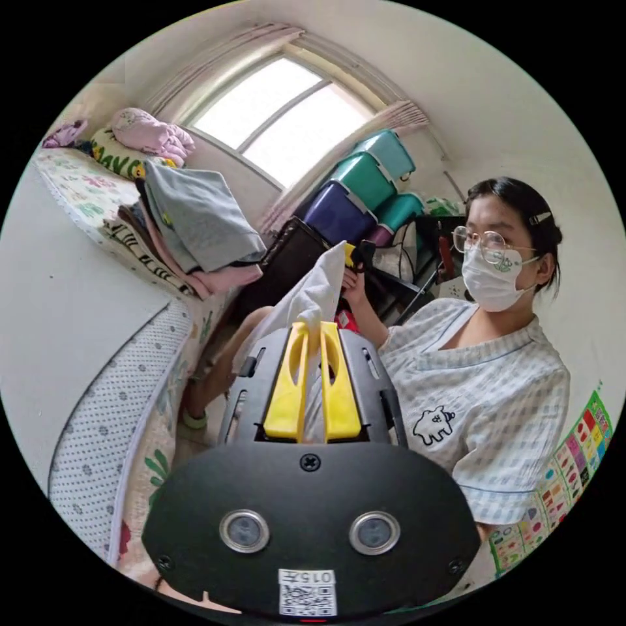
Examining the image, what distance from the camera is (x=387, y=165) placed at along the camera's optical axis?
1.018 m

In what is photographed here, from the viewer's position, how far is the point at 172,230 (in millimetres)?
339

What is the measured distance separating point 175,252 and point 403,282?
0.921 m

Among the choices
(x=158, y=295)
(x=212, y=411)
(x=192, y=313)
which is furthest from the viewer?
(x=212, y=411)

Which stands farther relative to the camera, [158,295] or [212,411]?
[212,411]

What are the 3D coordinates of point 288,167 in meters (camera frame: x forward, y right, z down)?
(1.488, -0.273, -1.537)

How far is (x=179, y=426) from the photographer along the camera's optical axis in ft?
1.706

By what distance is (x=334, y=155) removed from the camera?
4.013 ft

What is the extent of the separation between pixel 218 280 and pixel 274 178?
171.0 centimetres

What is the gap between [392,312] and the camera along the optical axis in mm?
1364

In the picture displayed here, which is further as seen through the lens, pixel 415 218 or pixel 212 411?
pixel 415 218

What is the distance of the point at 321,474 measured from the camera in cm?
4.2

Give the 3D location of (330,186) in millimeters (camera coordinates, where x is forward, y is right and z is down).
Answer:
(1043, 101, -882)

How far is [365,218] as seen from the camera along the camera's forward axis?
1.121 metres

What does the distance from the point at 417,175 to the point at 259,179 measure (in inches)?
68.54

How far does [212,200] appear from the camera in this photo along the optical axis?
0.416 metres

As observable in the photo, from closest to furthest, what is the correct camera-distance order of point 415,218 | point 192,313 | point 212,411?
point 192,313, point 212,411, point 415,218

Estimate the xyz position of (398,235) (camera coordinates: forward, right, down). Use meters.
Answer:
(1.096, 0.563, -0.559)

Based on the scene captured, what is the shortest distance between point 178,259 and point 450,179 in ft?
9.442

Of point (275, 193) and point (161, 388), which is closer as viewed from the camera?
point (161, 388)

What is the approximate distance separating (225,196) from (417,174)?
218.2 centimetres

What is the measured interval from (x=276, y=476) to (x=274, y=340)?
0.071 metres

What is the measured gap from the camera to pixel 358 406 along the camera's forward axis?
69mm
